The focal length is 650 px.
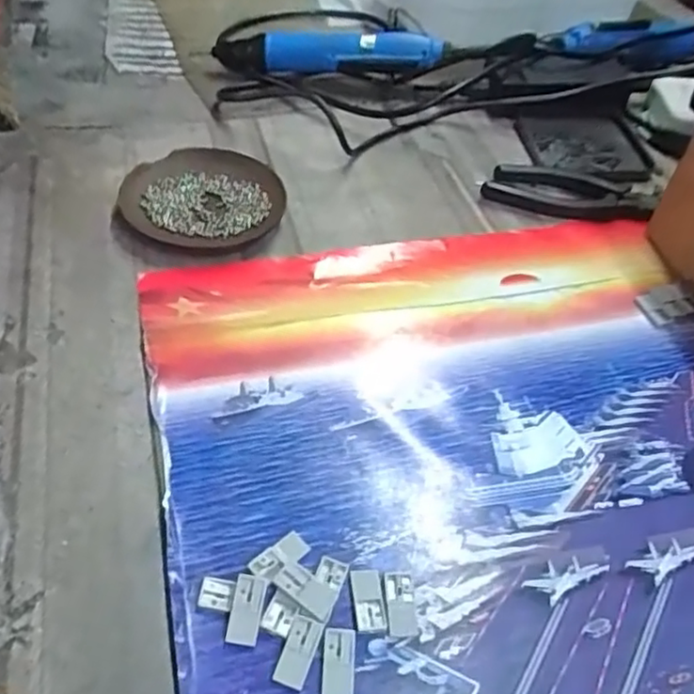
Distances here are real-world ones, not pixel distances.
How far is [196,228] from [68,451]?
185mm

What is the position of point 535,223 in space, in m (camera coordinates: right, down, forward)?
(0.149, -0.098, 0.512)

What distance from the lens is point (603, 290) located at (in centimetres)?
45.3

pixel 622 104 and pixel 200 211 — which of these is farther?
pixel 622 104

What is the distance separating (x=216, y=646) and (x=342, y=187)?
13.98 inches

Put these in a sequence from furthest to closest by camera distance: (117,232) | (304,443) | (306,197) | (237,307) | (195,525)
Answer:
1. (306,197)
2. (117,232)
3. (237,307)
4. (304,443)
5. (195,525)

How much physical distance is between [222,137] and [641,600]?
0.444 metres

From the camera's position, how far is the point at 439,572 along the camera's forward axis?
0.310 meters

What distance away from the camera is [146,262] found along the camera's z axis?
44.1cm

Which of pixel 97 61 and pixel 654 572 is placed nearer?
pixel 654 572

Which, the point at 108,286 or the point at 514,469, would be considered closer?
the point at 514,469

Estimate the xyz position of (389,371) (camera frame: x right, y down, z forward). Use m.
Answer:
(0.026, 0.015, 0.389)

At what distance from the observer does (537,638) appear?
0.294 metres

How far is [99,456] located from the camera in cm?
33.8

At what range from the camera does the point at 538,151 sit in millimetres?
571

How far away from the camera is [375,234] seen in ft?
1.535

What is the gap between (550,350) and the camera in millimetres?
413

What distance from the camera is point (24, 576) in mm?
290

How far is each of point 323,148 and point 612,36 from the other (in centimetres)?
33.6

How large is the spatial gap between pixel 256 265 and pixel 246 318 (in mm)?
53

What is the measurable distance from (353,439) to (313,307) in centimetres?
10.1

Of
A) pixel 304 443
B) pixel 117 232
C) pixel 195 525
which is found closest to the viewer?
pixel 195 525

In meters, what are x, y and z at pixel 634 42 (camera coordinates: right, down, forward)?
(0.290, -0.307, 0.654)
